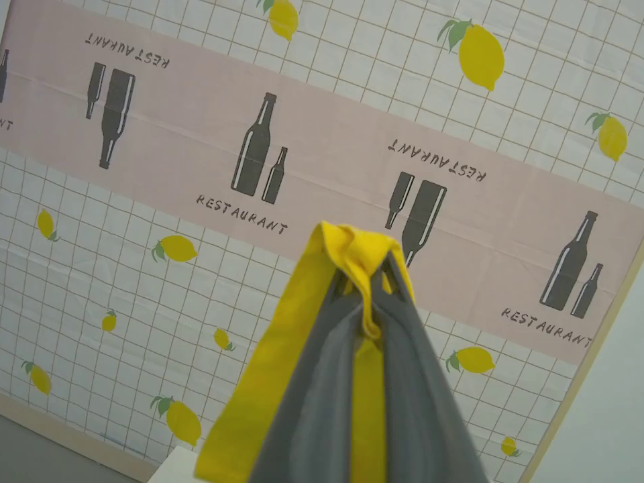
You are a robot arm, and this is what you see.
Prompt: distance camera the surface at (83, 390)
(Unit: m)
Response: 0.739 meters

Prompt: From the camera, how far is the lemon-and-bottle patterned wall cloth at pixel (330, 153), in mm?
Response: 568 millimeters

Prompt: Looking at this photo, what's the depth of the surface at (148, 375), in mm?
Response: 704 millimeters

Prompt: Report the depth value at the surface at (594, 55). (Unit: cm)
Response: 47.4 centimeters

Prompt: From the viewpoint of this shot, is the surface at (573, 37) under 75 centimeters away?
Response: Yes

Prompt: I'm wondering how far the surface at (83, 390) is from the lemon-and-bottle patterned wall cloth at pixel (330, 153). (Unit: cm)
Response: 72.3 centimeters

